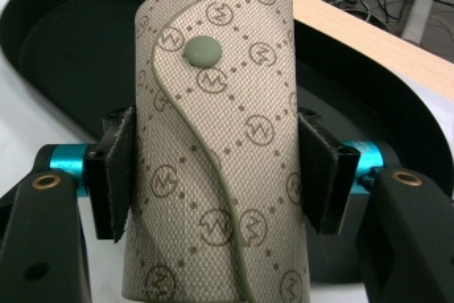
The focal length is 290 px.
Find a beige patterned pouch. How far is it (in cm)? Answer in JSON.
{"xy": [217, 151], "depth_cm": 8.2}
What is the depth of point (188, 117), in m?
0.08
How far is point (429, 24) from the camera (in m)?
1.30
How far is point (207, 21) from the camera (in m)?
0.09
